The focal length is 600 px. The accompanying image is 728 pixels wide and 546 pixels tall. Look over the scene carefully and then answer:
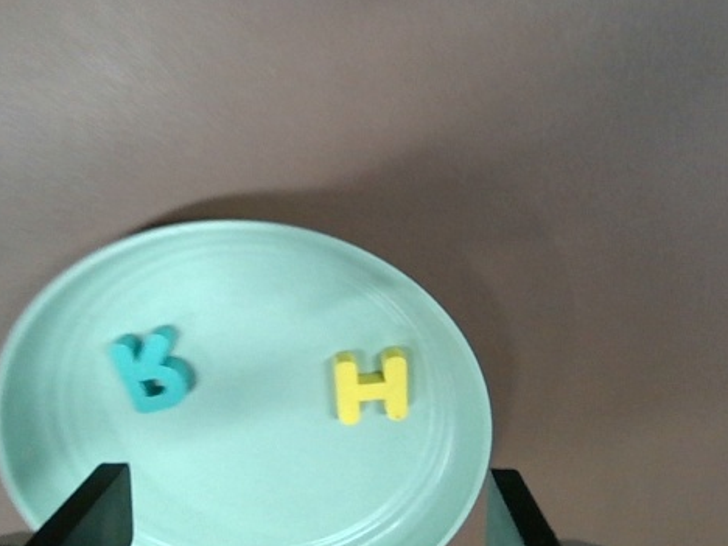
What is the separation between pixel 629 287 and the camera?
257mm

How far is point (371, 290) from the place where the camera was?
23.4 centimetres

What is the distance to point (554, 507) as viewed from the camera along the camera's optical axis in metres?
0.30

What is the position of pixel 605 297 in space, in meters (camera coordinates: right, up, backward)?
(0.103, -0.011, -0.258)

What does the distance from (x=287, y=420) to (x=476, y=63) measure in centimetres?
16.5

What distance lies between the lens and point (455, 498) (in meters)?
0.27

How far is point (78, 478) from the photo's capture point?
261 mm

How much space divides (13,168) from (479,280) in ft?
0.61

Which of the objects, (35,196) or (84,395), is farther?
(84,395)

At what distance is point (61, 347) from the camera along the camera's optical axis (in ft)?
0.78

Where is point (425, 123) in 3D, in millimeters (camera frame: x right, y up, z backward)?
(23, 55, -224)

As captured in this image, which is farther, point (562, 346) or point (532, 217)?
point (562, 346)

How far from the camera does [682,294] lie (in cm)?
26.0

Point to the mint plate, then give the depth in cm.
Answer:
(266, 515), 28.4 cm

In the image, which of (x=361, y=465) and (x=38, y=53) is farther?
(x=361, y=465)

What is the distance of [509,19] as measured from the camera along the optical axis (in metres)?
0.21

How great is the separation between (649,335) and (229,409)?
0.612ft

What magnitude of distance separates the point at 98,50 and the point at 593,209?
0.19 meters
